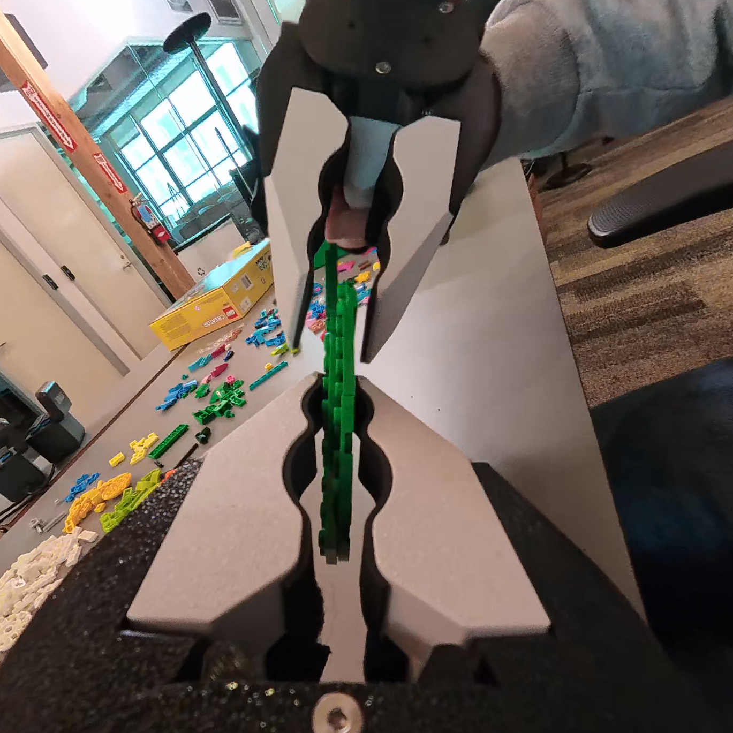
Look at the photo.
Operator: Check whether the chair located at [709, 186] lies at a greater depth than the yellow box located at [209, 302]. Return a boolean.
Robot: False
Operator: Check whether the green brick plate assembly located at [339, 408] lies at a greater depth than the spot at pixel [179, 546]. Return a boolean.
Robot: True
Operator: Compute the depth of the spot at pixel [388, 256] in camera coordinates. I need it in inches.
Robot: 6.5 inches.
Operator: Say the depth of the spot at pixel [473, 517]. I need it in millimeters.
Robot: 80 millimeters.
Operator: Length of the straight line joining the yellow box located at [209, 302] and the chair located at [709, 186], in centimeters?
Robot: 63.6 centimeters.
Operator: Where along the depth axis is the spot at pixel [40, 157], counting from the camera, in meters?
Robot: 4.519 meters.
